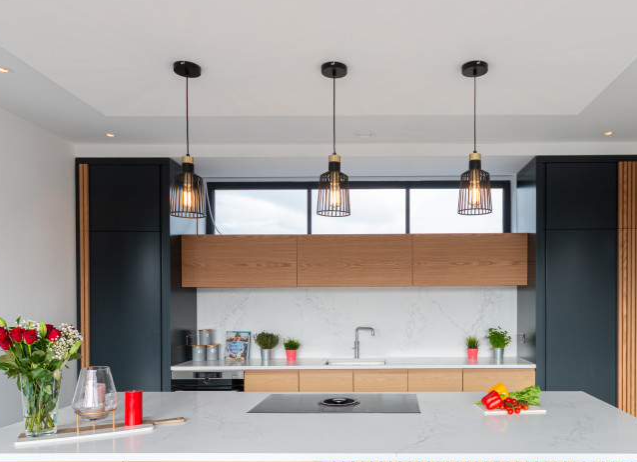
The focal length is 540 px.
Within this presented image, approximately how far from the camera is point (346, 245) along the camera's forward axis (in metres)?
4.40

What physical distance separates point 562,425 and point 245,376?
9.09 feet

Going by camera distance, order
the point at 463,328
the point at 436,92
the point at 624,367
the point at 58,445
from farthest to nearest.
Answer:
the point at 463,328 → the point at 624,367 → the point at 436,92 → the point at 58,445

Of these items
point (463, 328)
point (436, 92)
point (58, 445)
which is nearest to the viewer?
point (58, 445)

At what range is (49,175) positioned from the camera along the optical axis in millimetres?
4220

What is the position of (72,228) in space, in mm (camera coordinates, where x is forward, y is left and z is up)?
(4467, 1899, 3)

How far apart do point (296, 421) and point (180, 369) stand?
7.63ft

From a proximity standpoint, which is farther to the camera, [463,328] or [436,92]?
[463,328]

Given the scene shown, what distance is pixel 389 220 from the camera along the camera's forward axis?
4841 mm

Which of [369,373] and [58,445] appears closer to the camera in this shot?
[58,445]

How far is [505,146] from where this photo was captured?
414cm

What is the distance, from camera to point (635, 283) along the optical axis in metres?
3.89

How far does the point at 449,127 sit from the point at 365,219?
1.34m

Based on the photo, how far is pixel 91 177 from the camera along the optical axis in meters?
4.54

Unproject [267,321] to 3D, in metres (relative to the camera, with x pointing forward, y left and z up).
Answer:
(4.78, 0.44, -0.81)

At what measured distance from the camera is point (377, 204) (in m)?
4.87

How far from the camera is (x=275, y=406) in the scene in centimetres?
247

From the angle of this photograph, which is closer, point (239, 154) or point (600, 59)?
point (600, 59)

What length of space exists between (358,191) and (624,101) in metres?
2.35

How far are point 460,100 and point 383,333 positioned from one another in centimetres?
259

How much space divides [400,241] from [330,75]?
7.45ft

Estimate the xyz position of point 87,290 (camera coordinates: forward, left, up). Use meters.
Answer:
(4.44, 1.80, -0.48)

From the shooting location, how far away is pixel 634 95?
10.0 ft
